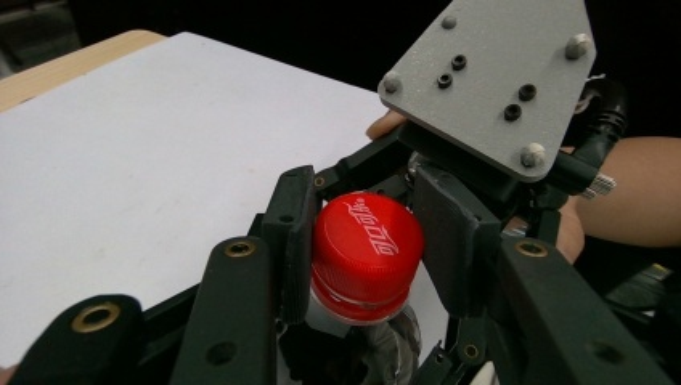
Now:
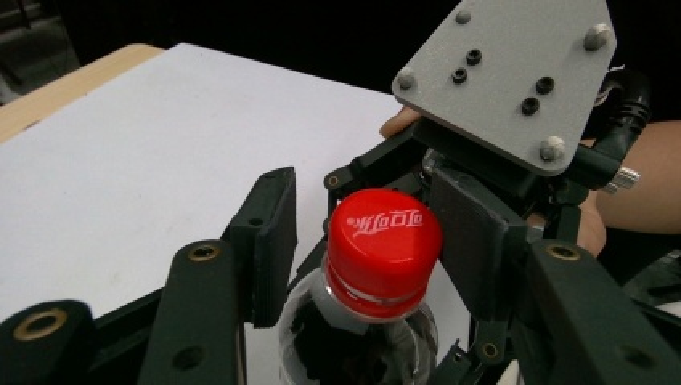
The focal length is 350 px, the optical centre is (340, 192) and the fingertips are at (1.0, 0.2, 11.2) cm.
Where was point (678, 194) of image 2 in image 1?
[654, 204]
